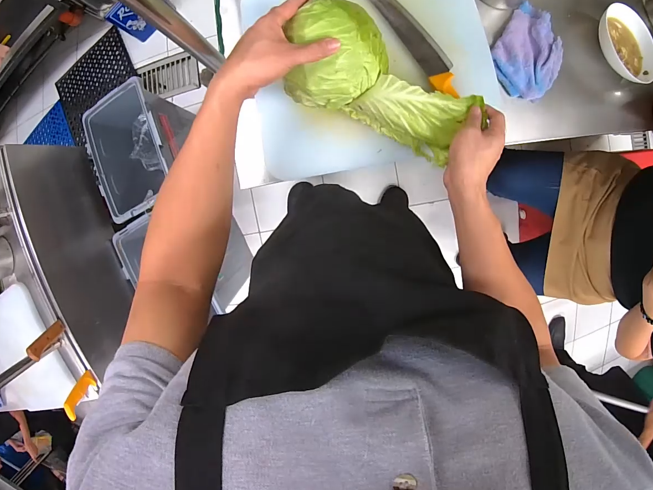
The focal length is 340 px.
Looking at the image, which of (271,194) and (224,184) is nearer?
(224,184)

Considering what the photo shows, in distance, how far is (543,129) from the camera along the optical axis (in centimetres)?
50.4

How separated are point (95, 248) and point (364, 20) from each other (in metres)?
0.867

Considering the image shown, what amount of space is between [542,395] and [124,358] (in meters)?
0.303

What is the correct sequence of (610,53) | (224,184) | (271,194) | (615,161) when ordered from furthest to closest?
(271,194)
(615,161)
(610,53)
(224,184)

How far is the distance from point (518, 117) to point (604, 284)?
1.917 feet

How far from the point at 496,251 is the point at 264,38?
354 millimetres

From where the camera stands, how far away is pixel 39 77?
4.227 feet

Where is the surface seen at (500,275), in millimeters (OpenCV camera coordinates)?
(200, 38, 356)

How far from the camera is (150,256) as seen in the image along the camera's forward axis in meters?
0.301

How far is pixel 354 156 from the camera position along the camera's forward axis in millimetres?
498

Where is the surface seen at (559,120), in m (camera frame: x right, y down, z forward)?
(0.444, -0.228, 0.504)

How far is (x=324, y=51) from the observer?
0.327 metres

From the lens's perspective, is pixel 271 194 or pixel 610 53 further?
pixel 271 194

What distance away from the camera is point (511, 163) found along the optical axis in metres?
0.720

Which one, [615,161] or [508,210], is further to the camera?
[508,210]

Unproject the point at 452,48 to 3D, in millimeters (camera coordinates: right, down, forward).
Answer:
(198, -305, 443)

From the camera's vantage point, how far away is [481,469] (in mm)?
139

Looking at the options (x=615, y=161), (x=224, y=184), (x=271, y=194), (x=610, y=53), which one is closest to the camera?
(x=224, y=184)

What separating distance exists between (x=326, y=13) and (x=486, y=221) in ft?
1.000

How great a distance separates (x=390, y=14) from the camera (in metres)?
0.440

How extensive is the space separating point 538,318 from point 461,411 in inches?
9.74

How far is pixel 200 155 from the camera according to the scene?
1.053ft
